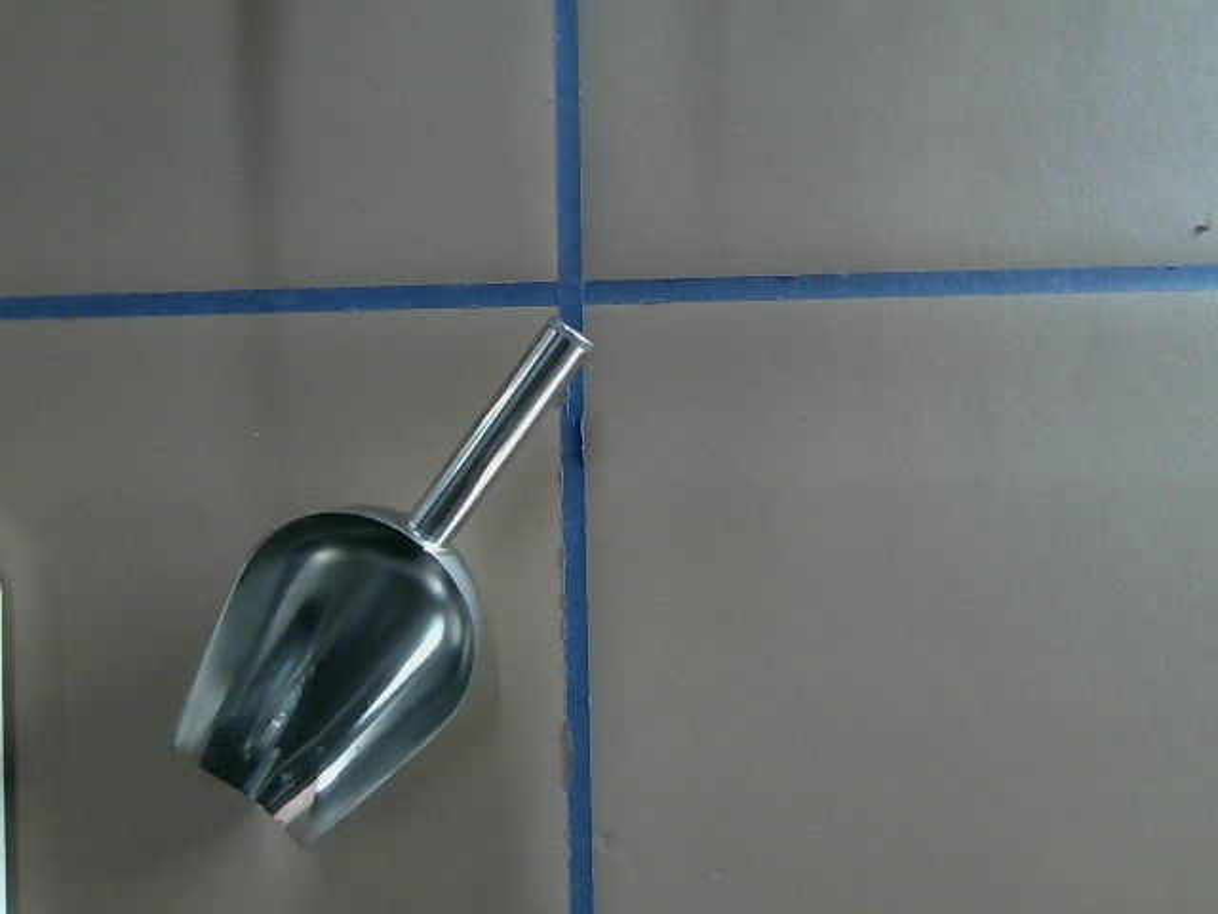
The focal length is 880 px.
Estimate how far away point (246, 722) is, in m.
0.35
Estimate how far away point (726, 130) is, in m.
0.36
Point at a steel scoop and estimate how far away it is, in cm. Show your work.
Location: (339, 655)
Edge pixels: (290, 521), (477, 602)
Apparent size = sqrt((477 - 290)^2 + (602 - 521)^2) = 204 px
Physical size: about 7.6 cm
Depth = focal length * physical size / apparent size = 880 * 7.6 / 204 = 32.8 cm
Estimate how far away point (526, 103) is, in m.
0.37
